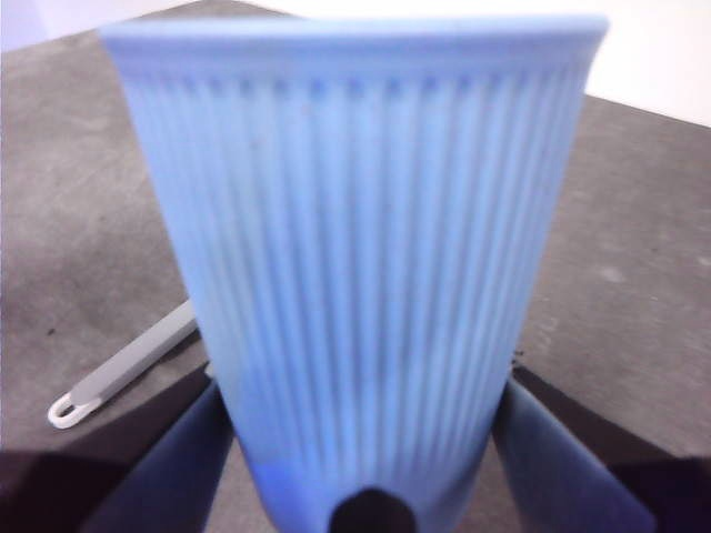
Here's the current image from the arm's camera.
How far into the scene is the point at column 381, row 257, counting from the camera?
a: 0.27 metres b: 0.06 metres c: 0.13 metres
b
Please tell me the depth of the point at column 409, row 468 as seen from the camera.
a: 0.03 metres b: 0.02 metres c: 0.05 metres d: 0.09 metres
d
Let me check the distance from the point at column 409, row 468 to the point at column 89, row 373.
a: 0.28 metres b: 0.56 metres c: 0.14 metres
a
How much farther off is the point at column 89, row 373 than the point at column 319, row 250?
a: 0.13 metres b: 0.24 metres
b
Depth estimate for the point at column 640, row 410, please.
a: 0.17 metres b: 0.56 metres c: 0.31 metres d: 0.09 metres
c
